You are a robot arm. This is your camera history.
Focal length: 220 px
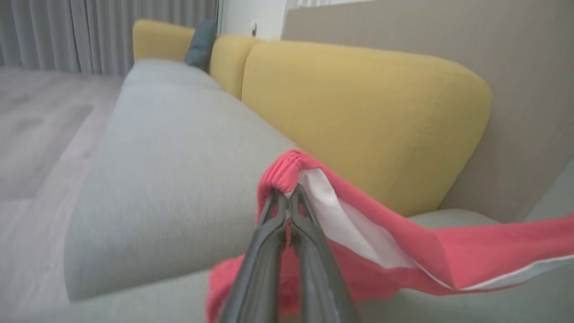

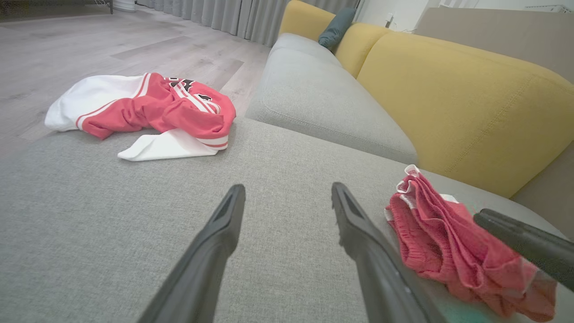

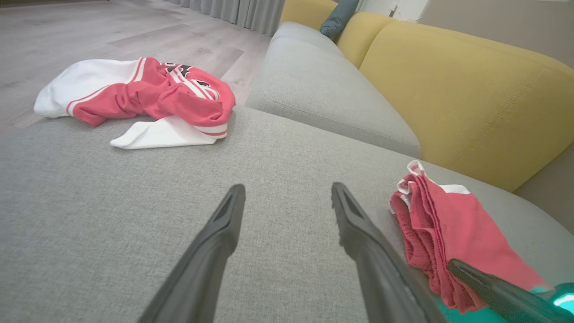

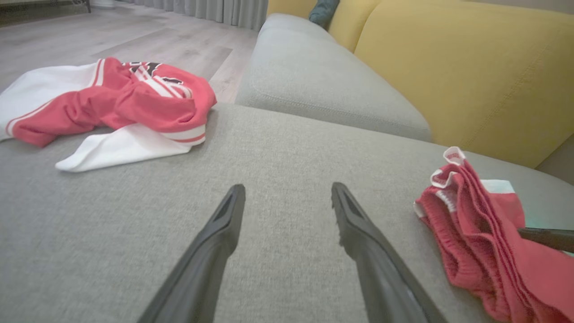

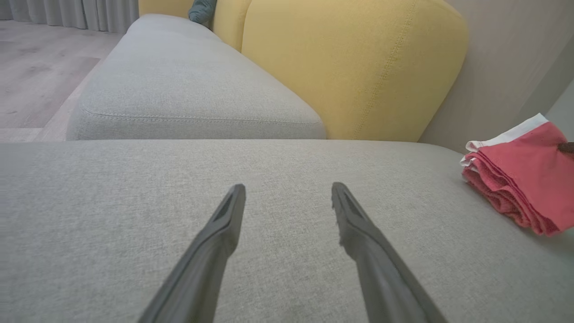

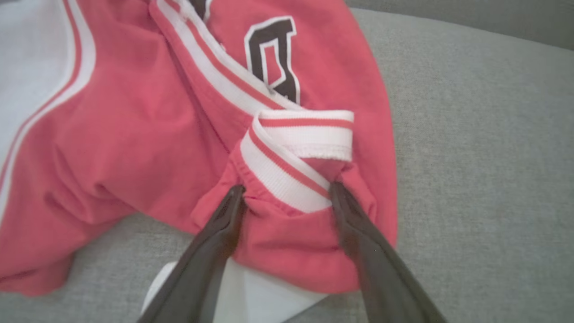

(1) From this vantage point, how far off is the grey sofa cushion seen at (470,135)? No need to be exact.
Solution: ~124 millimetres
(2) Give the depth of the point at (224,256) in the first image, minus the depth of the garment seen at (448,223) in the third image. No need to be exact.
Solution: 150 millimetres
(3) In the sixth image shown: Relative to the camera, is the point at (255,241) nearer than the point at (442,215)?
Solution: Yes
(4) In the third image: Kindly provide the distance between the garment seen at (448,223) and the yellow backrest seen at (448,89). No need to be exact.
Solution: ~680 millimetres
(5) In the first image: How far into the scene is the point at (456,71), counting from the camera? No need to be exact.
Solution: ~454 millimetres
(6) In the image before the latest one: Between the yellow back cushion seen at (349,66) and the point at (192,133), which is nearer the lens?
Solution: The point at (192,133)
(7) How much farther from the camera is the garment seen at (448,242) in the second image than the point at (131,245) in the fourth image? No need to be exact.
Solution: 67 millimetres
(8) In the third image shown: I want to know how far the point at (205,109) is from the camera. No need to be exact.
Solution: ~267 millimetres
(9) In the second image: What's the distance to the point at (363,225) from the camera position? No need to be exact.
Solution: ~78 millimetres
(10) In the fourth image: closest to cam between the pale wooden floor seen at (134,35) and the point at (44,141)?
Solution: The point at (44,141)
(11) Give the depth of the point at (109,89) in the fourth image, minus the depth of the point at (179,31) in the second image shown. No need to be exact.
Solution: -2226 millimetres
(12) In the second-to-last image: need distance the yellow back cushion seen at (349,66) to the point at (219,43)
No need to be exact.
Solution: ~847 millimetres
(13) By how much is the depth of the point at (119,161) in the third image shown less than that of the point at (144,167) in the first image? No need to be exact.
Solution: 190 millimetres
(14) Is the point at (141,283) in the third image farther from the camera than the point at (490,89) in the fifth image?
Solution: No
